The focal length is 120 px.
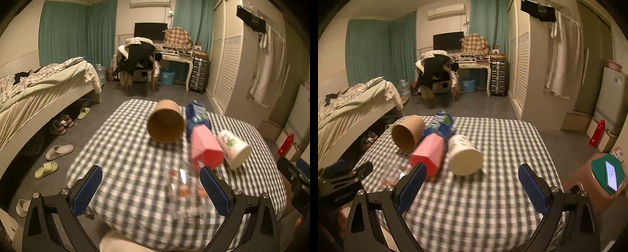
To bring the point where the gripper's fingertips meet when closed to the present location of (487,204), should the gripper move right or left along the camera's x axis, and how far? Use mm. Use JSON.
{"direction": "right", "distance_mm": 26}

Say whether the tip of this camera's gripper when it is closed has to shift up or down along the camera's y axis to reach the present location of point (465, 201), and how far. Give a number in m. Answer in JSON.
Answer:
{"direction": "down", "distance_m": 0.099}

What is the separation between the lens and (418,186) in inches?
3.35

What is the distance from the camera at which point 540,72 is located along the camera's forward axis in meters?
0.973

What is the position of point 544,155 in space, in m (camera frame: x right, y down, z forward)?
(0.203, 0.072, 0.292)

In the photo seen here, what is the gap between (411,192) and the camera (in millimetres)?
73

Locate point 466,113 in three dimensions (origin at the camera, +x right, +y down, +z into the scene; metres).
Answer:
(-0.088, -0.242, 1.707)

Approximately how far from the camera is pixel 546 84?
3.352ft

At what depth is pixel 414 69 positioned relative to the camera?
2.660m

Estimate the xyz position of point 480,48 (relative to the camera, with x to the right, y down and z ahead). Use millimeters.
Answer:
(153, -1704, 2054)

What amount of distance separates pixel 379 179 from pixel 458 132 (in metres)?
0.287

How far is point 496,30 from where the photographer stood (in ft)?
6.154

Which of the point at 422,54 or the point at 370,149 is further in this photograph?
the point at 422,54

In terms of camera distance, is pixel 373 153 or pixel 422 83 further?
pixel 422 83

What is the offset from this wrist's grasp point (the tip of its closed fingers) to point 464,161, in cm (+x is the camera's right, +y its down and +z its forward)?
(-1.9, 2.5, 10.3)

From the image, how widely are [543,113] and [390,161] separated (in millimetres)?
1430

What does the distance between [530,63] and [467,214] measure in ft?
4.119

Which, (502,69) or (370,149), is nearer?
(370,149)

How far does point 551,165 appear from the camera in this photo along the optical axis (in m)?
0.258

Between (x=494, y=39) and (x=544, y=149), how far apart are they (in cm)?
264.8

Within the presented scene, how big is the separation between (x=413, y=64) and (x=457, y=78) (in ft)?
5.681

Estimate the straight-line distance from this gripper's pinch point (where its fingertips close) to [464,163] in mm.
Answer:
111

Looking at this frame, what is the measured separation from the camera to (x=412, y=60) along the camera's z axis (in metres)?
2.526

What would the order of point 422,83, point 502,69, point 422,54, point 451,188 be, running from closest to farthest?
point 451,188
point 422,54
point 422,83
point 502,69

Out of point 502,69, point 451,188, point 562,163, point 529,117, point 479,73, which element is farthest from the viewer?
point 479,73

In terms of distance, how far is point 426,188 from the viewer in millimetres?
216

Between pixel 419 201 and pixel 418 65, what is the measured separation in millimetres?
1888
